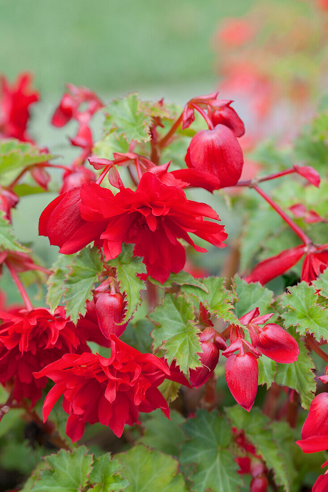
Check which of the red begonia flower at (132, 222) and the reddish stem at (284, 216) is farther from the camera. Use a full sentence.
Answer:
When the red begonia flower at (132, 222) and the reddish stem at (284, 216) are compared by camera distance, the farther is the reddish stem.
